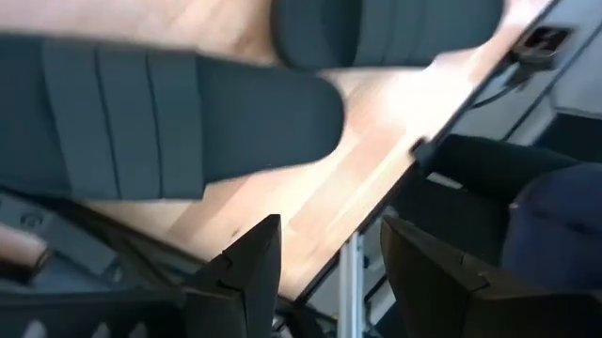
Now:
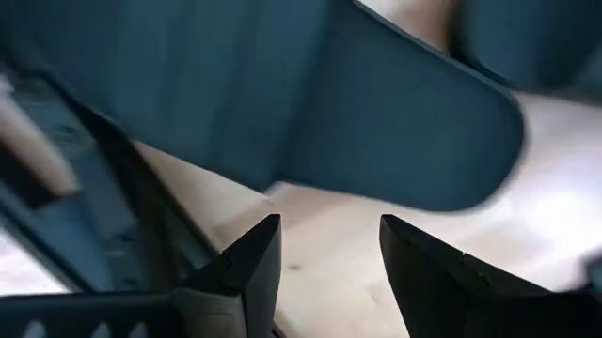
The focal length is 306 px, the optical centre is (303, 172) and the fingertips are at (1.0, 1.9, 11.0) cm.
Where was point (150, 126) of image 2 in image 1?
[103, 189]
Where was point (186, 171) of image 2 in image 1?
[127, 203]
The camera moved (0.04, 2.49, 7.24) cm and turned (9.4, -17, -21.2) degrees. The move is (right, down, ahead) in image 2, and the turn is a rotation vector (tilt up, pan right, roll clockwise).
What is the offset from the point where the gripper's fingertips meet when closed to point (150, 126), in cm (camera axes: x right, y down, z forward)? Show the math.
Same point in image 1: (103, 189)
Lens distortion: small
With the camera's turn undone = (103, 189) rotated by (-9.4, 17, 21.2) degrees = (210, 184)
Shift in x = 210 - 150 = 60 px
Pixels from centre = 210 - 303 = -93 px
Depth = (focal length · move right - pixels from centre · move ahead) / shift = (306 · 0.04 - (-93) · 7.24) / 60 = (12.24 - (-673.32)) / 60 = 685.56 / 60 = 11.4 cm
Right of the camera = (x - centre x) · depth / focal length = (150 - 303) · 11.4 / 306 = -5.7 cm
Down from the camera = (y - centre y) · depth / focal length = (126 - 172) · 11.4 / 306 = -1.7 cm
From the fingertips = (right, down, depth) - fingertips = (-5.7, -1.7, 11.4) - (1.0, 1.9, 11.0) = (-6.7, -3.6, 0.4) cm
Between the fingers? no
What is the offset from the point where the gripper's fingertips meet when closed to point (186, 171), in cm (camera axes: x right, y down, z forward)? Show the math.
Same point in image 1: (127, 203)
Lens distortion: small
With the camera's turn undone = (127, 203) rotated by (-9.4, 17, 21.2) degrees = (222, 203)
Shift in x = 222 - 186 = 36 px
Pixels from centre = 222 - 303 = -81 px
Depth = (focal length · move right - pixels from centre · move ahead) / shift = (306 · 0.04 - (-81) · 7.24) / 36 = (12.24 - (-586.44)) / 36 = 598.68 / 36 = 16.6 cm
Right of the camera = (x - centre x) · depth / focal length = (186 - 303) · 16.6 / 306 = -6.3 cm
Down from the camera = (y - centre y) · depth / focal length = (171 - 172) · 16.6 / 306 = -0.1 cm
From the fingertips = (right, down, depth) - fingertips = (-6.3, -0.1, 16.6) - (1.0, 1.9, 11.0) = (-7.3, -2.0, 5.6) cm
Between the fingers? no
